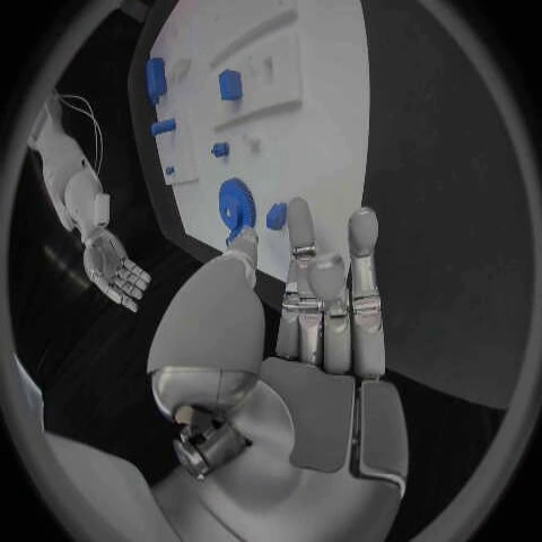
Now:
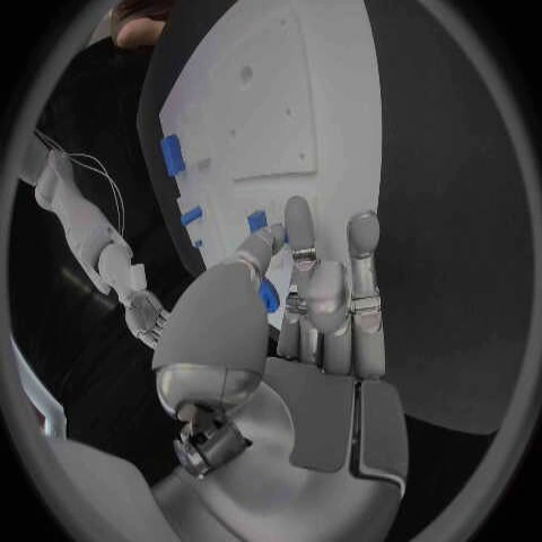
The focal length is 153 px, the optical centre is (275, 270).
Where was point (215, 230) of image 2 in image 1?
[187, 142]
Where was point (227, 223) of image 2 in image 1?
[201, 127]
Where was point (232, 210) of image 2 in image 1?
[207, 107]
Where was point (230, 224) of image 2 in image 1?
[204, 125]
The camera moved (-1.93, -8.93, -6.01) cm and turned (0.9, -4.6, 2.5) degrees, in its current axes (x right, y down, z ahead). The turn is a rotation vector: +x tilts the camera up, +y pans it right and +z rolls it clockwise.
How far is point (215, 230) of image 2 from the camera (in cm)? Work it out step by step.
In image 1: (187, 142)
Lens distortion: too large to triangulate
Depth by eye: about 24.8 cm
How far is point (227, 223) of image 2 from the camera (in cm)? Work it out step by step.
In image 1: (201, 127)
Lens distortion: too large to triangulate
Depth by eye: about 22.9 cm
